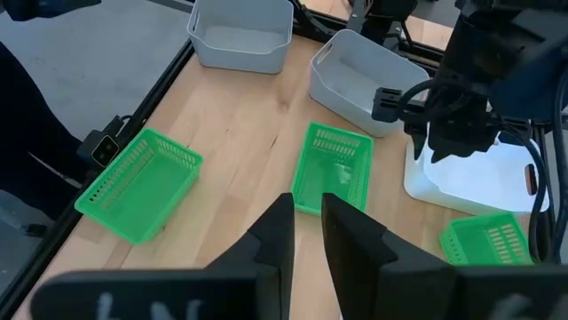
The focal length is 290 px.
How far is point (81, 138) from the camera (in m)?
1.402
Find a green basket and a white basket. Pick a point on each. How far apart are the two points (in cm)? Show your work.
Green basket: pixel (133, 196), depth ≈ 46.5 cm
White basket: pixel (240, 30), depth ≈ 64.3 cm
Gap in the image plane ≈ 37.7 cm
Depth gap = 64.3 - 46.5 = 17.8 cm
Total distance = √(gap in the image plane² + depth gap²) = √(37.7² + 17.8²) = 41.7 cm
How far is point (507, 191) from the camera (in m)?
0.526
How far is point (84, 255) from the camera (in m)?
0.419
